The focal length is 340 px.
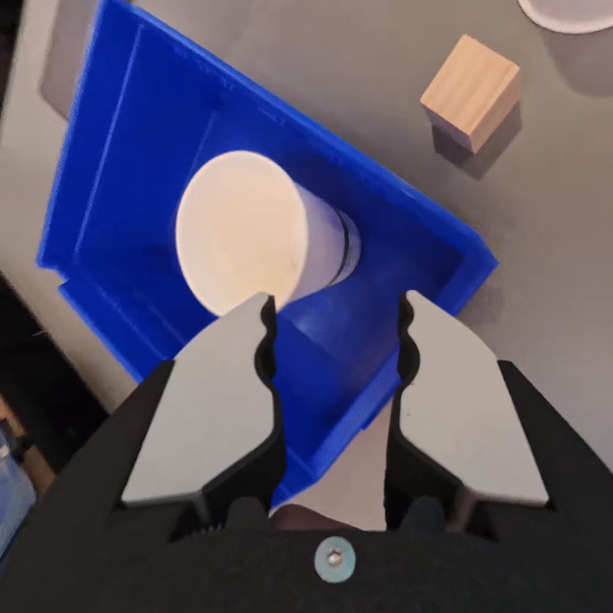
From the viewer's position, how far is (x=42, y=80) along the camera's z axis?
46.7 centimetres

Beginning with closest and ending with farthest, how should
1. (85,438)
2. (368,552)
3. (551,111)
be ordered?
(368,552), (551,111), (85,438)

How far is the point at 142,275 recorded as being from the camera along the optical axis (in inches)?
14.25

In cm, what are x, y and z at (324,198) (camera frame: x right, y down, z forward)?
(1.8, -8.8, 28.5)

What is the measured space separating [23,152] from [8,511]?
0.438 m

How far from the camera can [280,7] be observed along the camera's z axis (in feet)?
0.952

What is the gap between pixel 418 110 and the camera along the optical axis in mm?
241

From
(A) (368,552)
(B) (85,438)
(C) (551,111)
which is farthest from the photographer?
(B) (85,438)

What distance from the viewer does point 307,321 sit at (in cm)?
30.5

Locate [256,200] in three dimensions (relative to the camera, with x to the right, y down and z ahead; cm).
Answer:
(-2.4, -5.5, 18.6)

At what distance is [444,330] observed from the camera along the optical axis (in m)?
0.099

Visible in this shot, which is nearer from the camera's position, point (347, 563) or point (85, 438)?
point (347, 563)

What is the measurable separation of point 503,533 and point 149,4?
48.7 centimetres

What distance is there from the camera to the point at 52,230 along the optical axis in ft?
1.011

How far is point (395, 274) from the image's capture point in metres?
0.260

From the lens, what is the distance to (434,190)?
0.788 ft

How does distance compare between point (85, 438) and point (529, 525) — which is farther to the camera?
point (85, 438)

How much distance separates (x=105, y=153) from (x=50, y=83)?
0.262m

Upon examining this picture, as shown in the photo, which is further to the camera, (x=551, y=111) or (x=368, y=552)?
(x=551, y=111)

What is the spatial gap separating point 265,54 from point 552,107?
22.6 centimetres

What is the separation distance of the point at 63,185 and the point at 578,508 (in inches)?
14.07

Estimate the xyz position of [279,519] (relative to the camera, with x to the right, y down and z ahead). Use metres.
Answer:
(-0.023, 0.211, 0.336)

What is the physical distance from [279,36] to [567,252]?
0.277 meters
